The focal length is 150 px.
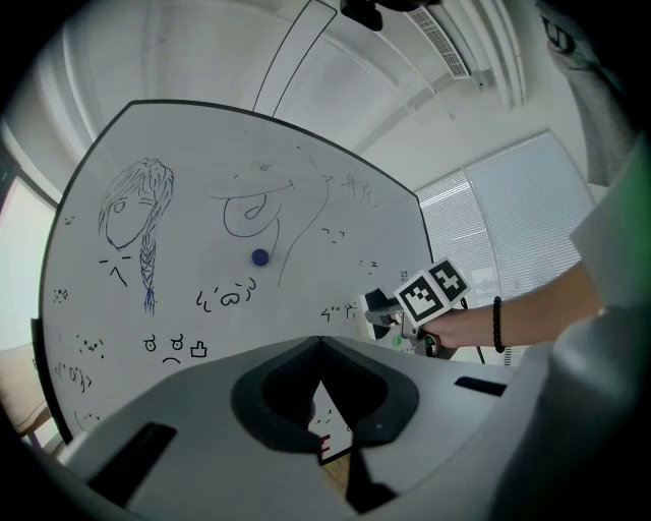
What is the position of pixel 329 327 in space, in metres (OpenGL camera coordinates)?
(0.009, -0.135, -0.294)

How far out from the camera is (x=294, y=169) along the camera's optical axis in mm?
337

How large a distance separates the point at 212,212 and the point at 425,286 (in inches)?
13.98

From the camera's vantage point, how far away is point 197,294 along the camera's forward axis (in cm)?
19.1

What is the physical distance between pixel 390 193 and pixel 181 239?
0.65m

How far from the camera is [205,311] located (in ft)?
0.63

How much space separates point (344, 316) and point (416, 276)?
0.18 metres

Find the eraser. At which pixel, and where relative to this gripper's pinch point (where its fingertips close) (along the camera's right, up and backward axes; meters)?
[373,302], offset (0.103, -0.043, -0.220)

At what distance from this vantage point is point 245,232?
9.85 inches

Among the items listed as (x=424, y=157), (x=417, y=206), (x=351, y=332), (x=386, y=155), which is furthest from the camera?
(x=386, y=155)

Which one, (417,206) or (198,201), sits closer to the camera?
(198,201)

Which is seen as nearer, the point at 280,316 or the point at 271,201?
the point at 280,316

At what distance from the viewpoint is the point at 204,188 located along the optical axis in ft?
0.73

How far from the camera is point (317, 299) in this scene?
0.967 feet

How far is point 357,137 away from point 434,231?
1.89 m

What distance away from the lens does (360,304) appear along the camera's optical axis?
34.8 cm

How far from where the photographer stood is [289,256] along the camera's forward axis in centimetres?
28.4

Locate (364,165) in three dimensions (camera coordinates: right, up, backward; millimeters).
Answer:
(148, 352, -507)
